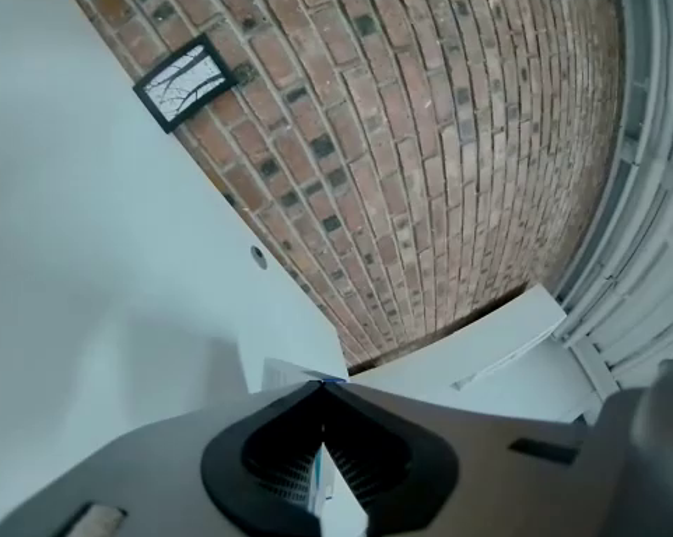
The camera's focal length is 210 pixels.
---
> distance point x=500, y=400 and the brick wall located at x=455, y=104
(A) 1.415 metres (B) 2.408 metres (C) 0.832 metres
(B) 2.408 metres
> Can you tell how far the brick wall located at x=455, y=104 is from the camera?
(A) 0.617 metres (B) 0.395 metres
(B) 0.395 metres
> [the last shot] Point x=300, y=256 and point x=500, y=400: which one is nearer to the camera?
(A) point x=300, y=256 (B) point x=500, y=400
(A) point x=300, y=256
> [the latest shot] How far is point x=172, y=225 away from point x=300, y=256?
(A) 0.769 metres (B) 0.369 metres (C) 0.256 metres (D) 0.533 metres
(B) 0.369 metres
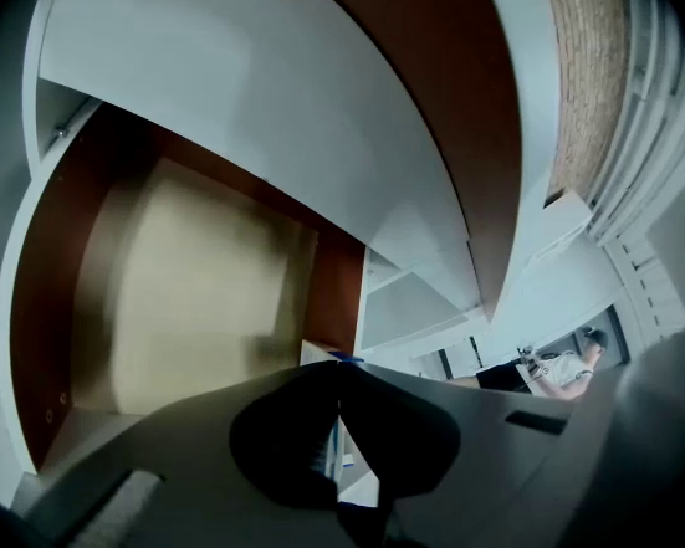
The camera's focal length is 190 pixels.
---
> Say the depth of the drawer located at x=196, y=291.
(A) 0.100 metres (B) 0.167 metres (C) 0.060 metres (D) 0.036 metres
(B) 0.167 metres
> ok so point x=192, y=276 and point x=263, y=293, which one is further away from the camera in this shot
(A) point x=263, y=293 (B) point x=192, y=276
(A) point x=263, y=293
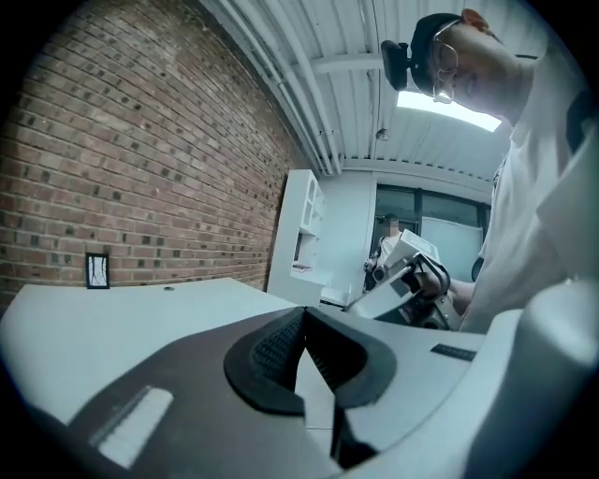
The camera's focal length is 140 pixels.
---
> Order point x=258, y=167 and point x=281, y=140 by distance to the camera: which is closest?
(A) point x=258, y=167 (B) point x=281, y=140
(A) point x=258, y=167
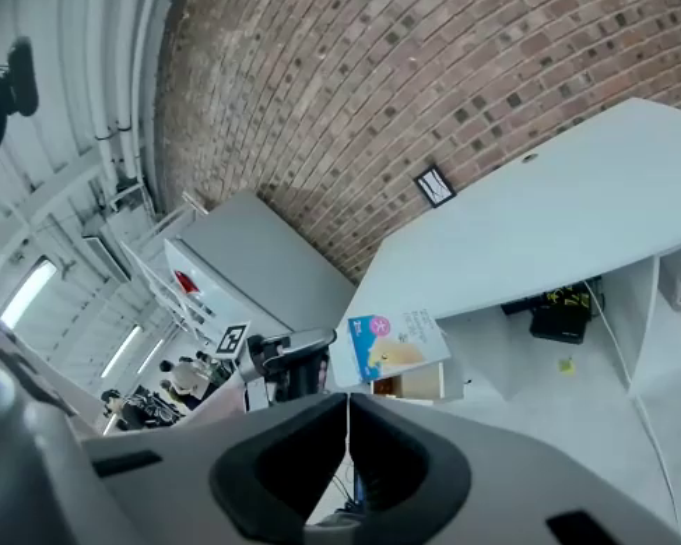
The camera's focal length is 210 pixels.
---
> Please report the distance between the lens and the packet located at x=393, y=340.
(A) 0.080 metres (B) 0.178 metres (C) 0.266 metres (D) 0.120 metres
(C) 0.266 metres
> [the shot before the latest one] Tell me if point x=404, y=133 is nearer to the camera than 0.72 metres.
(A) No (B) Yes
(A) No
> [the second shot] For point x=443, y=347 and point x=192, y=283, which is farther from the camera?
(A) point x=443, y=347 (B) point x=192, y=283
(A) point x=443, y=347
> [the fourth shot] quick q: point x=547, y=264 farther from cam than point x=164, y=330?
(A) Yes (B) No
(B) No
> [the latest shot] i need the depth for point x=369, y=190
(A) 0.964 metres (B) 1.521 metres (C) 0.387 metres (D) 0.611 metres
(A) 0.964 metres
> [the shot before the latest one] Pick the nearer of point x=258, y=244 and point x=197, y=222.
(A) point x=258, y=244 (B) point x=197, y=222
(B) point x=197, y=222
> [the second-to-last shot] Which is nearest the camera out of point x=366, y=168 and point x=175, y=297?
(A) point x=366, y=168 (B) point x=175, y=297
(B) point x=175, y=297
